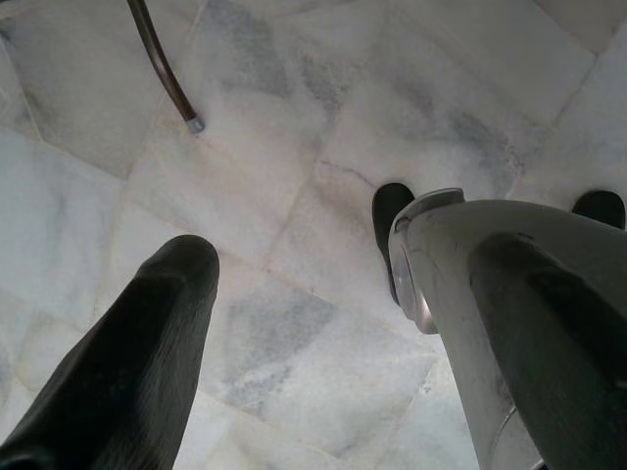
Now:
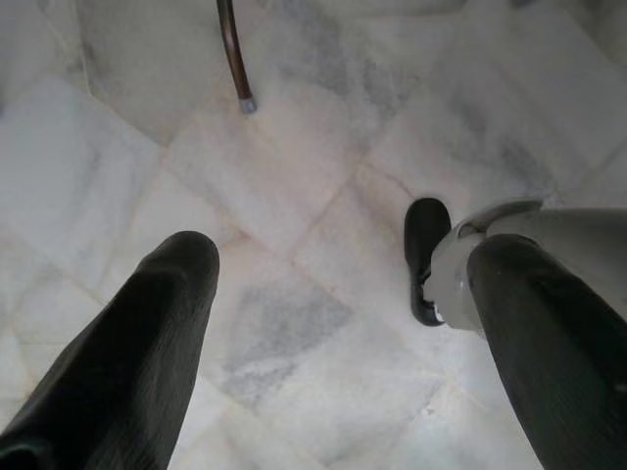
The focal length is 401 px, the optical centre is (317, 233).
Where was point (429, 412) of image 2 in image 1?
[426, 390]
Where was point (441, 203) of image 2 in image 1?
[404, 186]
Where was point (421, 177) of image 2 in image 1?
[378, 165]
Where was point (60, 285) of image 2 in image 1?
[54, 329]
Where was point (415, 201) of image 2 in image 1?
[378, 189]
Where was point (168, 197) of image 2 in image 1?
[138, 227]
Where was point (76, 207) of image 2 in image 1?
[53, 252]
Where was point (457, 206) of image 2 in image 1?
[419, 187]
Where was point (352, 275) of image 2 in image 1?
[328, 272]
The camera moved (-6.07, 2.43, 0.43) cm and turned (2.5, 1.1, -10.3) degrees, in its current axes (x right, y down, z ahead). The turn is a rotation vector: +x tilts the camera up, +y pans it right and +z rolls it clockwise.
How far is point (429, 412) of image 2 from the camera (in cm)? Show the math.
Same point in image 1: (426, 390)
Lens distortion: small
Without the rotation = (426, 390) rotated by (-2.5, -1.1, 10.3) degrees = (388, 426)
Disparity in x = 388 - 429 = -41 px
Pixels from centre = 388 - 317 = 71 px
Depth = (focal length * move right - pixels from centre * move ahead) / disparity = (401 * (-6.07) - 71 * 0.43) / (-41) = (-2434.07 - 30.53) / (-41) = -2464.6 / (-41) = 60.1 cm
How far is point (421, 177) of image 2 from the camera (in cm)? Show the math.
Same point in image 1: (378, 165)
Lens distortion: small
Without the rotation = (378, 165) rotated by (-2.5, -1.1, 10.3) degrees = (379, 194)
Disparity in x = 379 - 421 = -42 px
Pixels from centre = 379 - 317 = 62 px
Depth = (focal length * move right - pixels from centre * move ahead) / disparity = (401 * (-6.07) - 62 * 0.43) / (-42) = (-2434.07 - 26.66) / (-42) = -2460.73 / (-42) = 58.6 cm
